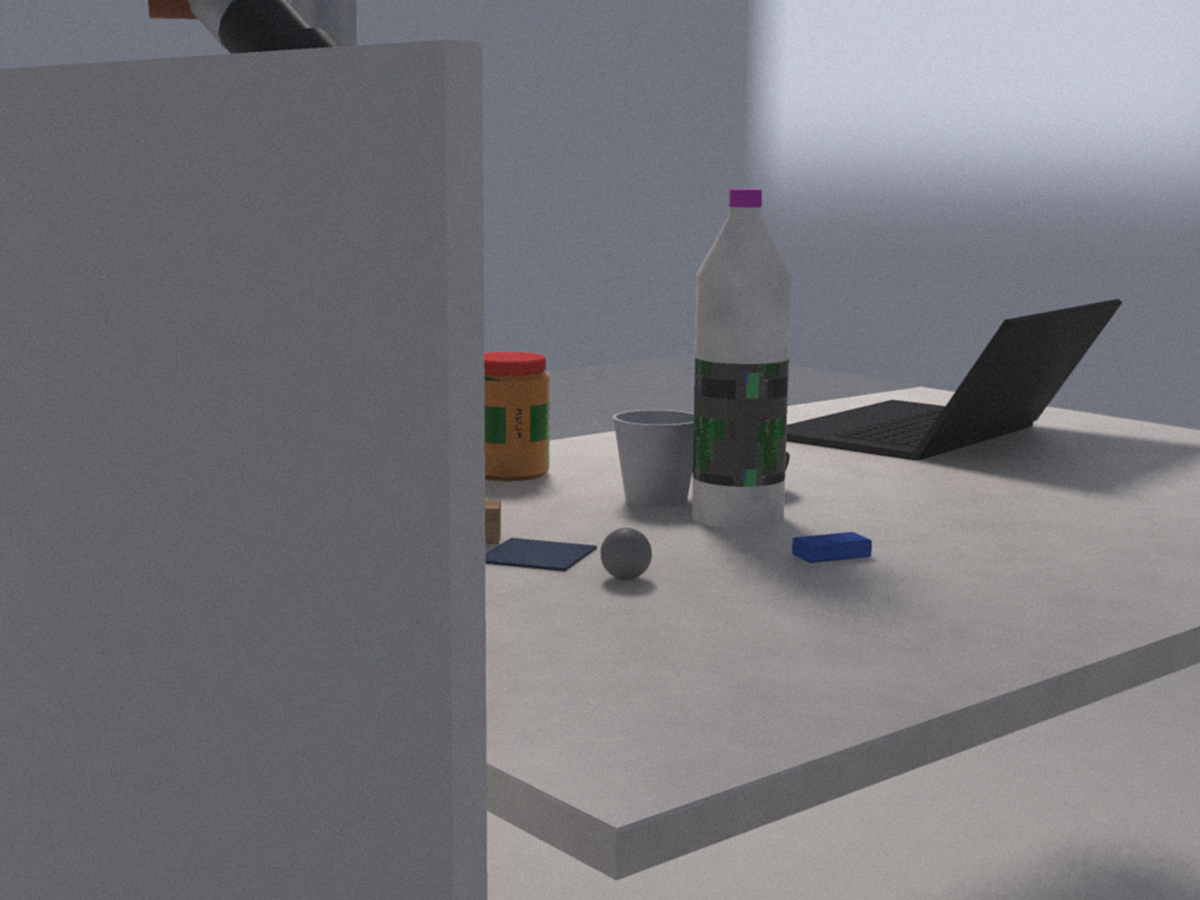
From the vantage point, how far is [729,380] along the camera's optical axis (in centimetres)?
149.7

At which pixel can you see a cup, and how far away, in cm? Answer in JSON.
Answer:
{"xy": [655, 456], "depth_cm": 158.8}

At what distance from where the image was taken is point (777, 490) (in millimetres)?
1531

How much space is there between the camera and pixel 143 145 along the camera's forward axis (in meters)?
0.949

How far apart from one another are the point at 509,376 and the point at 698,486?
269mm

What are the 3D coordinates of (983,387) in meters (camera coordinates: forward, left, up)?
(1.829, -0.430, 0.070)

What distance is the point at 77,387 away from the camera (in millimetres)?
1067

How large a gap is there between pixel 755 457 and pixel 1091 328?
0.652 meters

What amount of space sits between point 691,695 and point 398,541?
1.134 ft

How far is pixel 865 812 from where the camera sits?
256.3cm

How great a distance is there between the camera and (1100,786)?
2673 millimetres

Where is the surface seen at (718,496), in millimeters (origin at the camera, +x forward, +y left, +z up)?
(1521, -110, -43)

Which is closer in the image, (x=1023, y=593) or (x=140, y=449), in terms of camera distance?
(x=140, y=449)

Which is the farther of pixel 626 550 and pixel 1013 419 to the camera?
pixel 1013 419

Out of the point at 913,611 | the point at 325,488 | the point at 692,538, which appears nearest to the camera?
the point at 325,488

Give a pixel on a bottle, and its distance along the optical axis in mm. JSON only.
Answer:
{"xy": [741, 373], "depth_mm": 1493}

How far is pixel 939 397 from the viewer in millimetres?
2288

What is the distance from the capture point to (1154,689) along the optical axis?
10.311 ft

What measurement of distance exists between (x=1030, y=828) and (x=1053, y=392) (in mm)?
814
